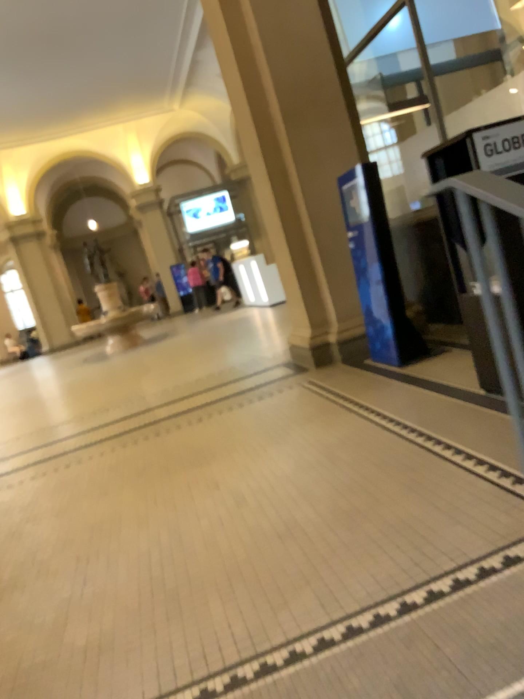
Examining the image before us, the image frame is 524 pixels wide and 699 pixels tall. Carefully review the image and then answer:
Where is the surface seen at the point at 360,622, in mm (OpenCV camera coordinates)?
(255, 722, 1546)

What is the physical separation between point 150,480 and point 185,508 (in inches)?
24.1

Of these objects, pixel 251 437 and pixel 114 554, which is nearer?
pixel 114 554

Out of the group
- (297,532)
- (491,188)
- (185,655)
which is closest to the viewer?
(491,188)

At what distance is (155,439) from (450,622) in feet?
9.85

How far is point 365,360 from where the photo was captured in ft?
14.9

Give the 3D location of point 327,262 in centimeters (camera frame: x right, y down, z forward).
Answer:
(51, -68, 470)

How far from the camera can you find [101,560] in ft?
7.87

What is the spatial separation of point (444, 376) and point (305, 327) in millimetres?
1625

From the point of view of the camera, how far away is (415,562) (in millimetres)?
1737

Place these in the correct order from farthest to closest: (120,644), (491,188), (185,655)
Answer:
(120,644), (185,655), (491,188)

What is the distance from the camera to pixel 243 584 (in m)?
1.89

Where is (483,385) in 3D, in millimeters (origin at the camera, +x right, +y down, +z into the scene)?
(1163, 198, 3111)

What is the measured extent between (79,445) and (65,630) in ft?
9.31

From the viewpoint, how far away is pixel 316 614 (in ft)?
5.36

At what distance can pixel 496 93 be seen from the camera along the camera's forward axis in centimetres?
381

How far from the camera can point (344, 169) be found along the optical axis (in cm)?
442

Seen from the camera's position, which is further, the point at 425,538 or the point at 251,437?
the point at 251,437

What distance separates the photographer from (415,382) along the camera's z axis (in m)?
3.62

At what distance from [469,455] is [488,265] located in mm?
1774

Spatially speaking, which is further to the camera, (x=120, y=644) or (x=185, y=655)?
(x=120, y=644)

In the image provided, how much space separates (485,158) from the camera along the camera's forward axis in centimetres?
259

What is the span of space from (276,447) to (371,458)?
67 centimetres
